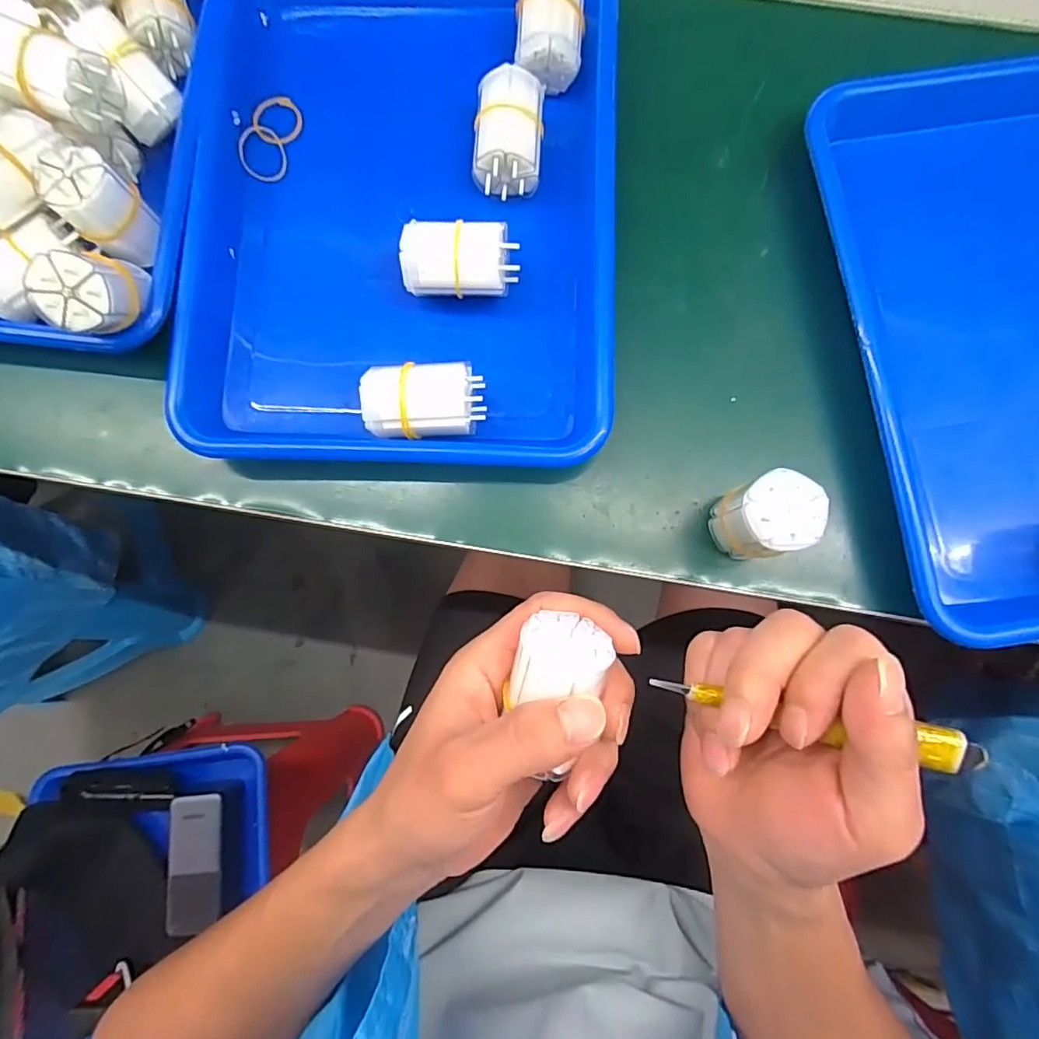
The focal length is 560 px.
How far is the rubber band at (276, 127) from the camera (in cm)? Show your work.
Endpoints: (251, 120), (303, 120)
Physical span ≈ 3.4 cm
Span in the image = 303 − 251 = 52 px
Distance = focal length × physical span / span in the image = 560 × 3.4 / 52 = 36.6 cm
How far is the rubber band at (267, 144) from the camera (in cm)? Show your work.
Endpoints: (262, 126), (262, 183)
Physical span ≈ 3.7 cm
Span in the image = 183 − 126 = 57 px
Distance = focal length × physical span / span in the image = 560 × 3.7 / 57 = 36.4 cm
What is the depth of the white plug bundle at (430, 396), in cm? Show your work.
Endpoints: (359, 402), (483, 400)
Physical span ≈ 7.0 cm
Span in the image = √((483 − 359)² + (402 − 400)²) = 124 px
Distance = focal length × physical span / span in the image = 560 × 7.0 / 124 = 31.6 cm
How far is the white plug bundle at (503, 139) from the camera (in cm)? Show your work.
Endpoints: (512, 63), (505, 200)
Physical span ≈ 8.2 cm
Span in the image = √((512 − 505)² + (200 − 63)²) = 137 px
Distance = focal length × physical span / span in the image = 560 × 8.2 / 137 = 33.5 cm
